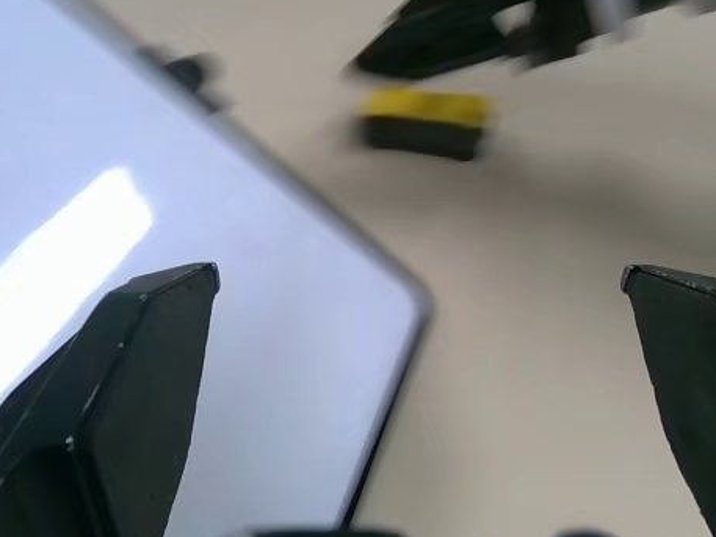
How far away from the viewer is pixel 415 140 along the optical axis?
1.095 ft

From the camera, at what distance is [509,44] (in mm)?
240

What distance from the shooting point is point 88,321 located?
74 millimetres

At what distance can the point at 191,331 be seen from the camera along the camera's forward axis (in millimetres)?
94

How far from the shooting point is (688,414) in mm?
85

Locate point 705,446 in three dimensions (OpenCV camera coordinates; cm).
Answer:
(4.5, 2.3, 8.0)

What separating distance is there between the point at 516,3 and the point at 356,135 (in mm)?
160

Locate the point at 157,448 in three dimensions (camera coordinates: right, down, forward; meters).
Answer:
(-0.024, 0.022, 0.076)

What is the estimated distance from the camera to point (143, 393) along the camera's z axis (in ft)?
0.236

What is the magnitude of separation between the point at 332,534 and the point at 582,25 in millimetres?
223

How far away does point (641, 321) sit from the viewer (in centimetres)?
10.0

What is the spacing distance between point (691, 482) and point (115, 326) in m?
0.077

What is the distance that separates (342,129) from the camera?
38.0 centimetres

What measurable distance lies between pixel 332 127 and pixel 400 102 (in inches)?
2.47

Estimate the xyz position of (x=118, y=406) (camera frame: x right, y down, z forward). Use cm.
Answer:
(-2.5, 1.4, 6.6)

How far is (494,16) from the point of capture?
0.235 metres

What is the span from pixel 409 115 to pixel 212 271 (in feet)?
0.781

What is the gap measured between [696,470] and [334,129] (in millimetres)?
324
